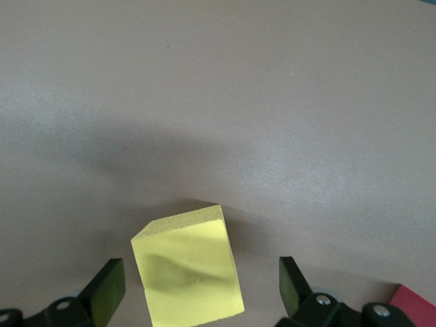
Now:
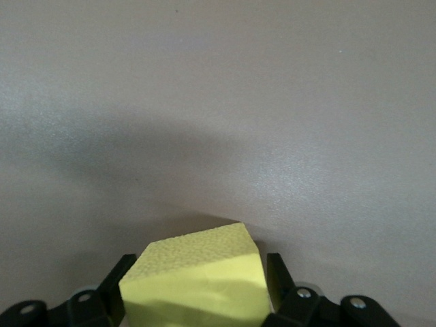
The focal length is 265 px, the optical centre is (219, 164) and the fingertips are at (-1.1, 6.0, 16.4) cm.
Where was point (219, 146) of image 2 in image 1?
[202, 147]
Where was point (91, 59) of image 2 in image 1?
[105, 84]
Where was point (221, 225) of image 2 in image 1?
[204, 207]
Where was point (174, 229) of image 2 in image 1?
[169, 211]
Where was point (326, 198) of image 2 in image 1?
[284, 185]
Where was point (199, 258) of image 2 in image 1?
[183, 224]
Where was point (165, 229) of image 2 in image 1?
[163, 210]
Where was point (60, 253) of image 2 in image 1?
[85, 230]
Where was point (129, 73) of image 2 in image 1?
[133, 94]
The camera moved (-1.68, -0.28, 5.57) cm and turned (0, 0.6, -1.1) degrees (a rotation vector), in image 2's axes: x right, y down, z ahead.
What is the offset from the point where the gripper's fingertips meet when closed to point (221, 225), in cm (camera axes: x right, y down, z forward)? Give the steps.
In image 1: (204, 207)
Lens distortion: small
Without the rotation = (204, 207) rotated by (0, -0.6, 1.1) degrees = (200, 207)
Shift in x = 200 - 221 = -21 px
Pixels from centre = 200 - 219 = -19 px
Depth = (focal length * move right - pixels from centre * move ahead) / shift = (265 * (-1.68) - (-19) * 5.57) / (-21) = (-445.2 - (-105.83)) / (-21) = -339.37 / (-21) = 16.2 cm
Right of the camera = (x - centre x) * depth / focal length = (221 - 219) * 16.2 / 265 = 0.1 cm
Down from the camera = (y - centre y) * depth / focal length = (225 - 164) * 16.2 / 265 = 3.7 cm
From the fingertips = (right, down, depth) - fingertips = (0.1, 3.7, 16.2) - (-1.1, 6.0, 16.4) = (1.2, -2.3, -0.2) cm
Would the fingertips close on that exact spot? no
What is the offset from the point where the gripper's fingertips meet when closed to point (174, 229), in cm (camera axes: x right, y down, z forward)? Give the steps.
In image 1: (169, 211)
Lens distortion: small
Without the rotation = (169, 211) rotated by (0, -0.6, 1.1) degrees = (165, 210)
Shift in y = 210 - 229 = -19 px
Pixels from centre = 210 - 164 = 46 px
Depth = (focal length * move down - pixels from centre * move ahead) / shift = (265 * (-0.28) - 46 * 5.57) / (-19) = (-74.2 - 256.22) / (-19) = -330.42 / (-19) = 17.4 cm
Right of the camera = (x - centre x) * depth / focal length = (174 - 219) * 17.4 / 265 = -3.0 cm
Down from the camera = (y - centre y) * depth / focal length = (229 - 164) * 17.4 / 265 = 4.3 cm
From the fingertips = (right, down, depth) - fingertips = (-3.0, 4.3, 17.4) - (-1.1, 6.0, 16.4) = (-1.9, -1.7, 1.0) cm
Would the fingertips close on that exact spot? maybe
